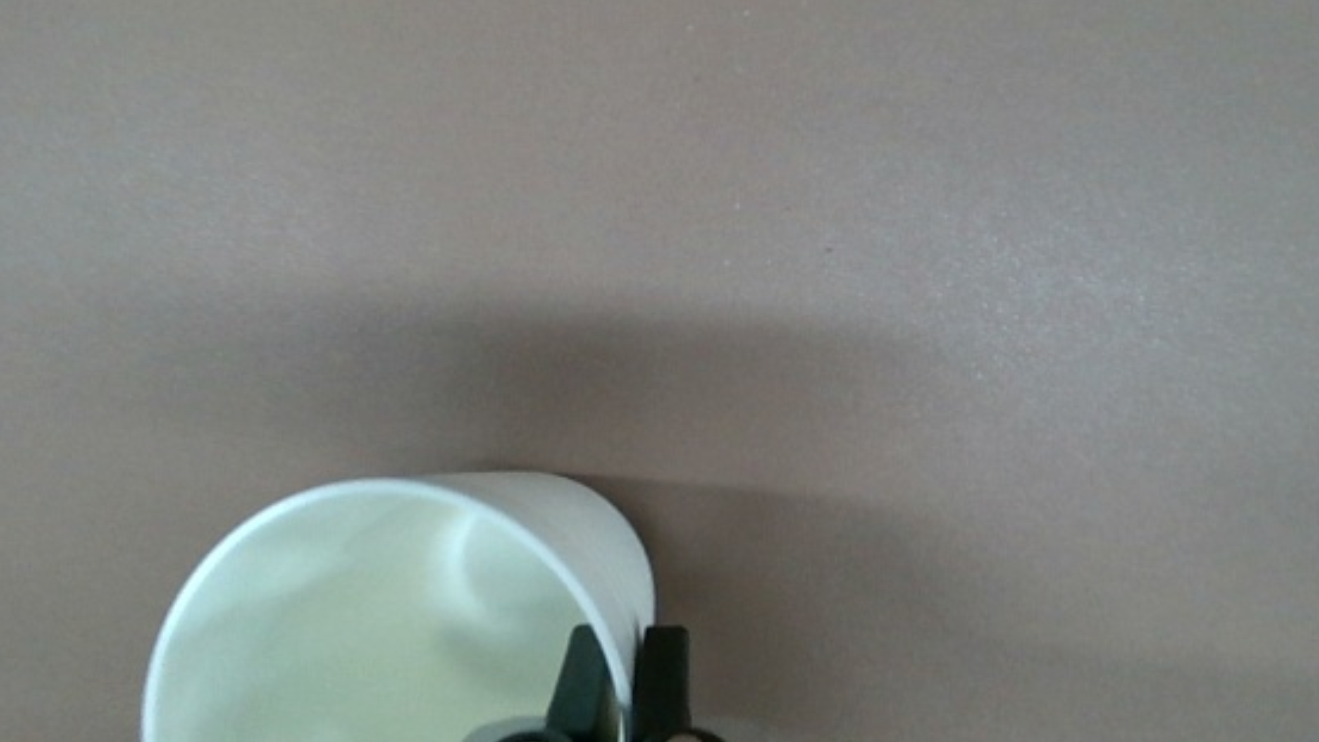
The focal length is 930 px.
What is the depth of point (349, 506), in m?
0.173
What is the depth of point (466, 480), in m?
0.180
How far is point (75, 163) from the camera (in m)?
0.232
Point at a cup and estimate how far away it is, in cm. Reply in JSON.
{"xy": [392, 619], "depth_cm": 19.9}
